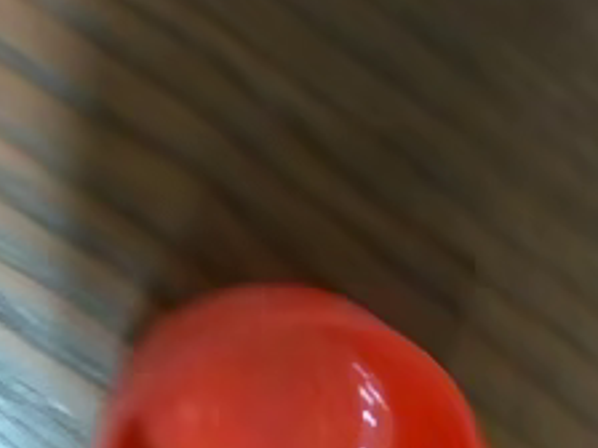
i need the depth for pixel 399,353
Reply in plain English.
That's 13.8 cm.

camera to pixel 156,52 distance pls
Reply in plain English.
Close to 15.9 cm.

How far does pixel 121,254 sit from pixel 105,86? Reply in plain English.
Somewhere around 3.1 cm.

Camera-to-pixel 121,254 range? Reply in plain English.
Estimated at 16.0 cm.

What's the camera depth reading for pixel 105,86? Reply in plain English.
Roughly 15.7 cm from the viewpoint.

